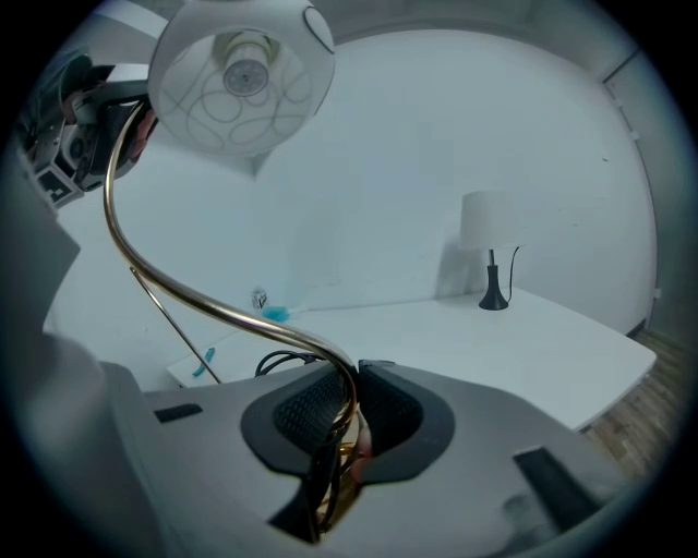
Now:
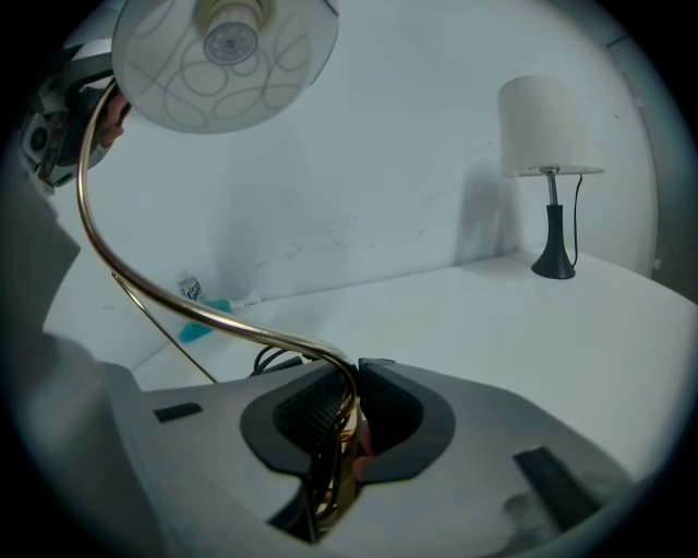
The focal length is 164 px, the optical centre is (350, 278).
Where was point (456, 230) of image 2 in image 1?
[436, 277]
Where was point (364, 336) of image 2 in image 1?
[374, 328]
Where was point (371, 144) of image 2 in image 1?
[387, 223]
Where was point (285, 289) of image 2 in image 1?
[326, 304]
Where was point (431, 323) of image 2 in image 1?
[405, 325]
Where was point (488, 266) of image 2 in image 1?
[453, 300]
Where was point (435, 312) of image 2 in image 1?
[409, 321]
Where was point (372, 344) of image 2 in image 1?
[376, 331]
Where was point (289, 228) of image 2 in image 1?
[334, 267]
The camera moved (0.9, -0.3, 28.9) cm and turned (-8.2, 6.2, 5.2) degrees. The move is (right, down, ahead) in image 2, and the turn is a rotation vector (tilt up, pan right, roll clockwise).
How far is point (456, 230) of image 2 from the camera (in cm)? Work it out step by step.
Match in image 1: (436, 277)
Lens distortion: too large to triangulate
Depth ≈ 36.5 cm
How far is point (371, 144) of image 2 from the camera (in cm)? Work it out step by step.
Match in image 1: (387, 223)
Lens distortion: too large to triangulate
Depth ≈ 33.0 cm
